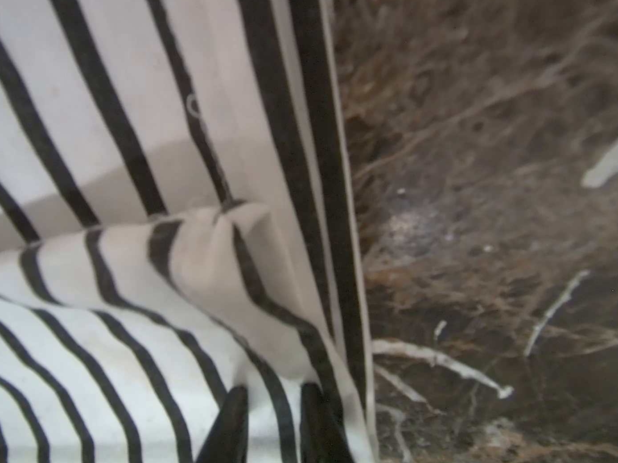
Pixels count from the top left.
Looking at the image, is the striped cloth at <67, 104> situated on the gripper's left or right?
left

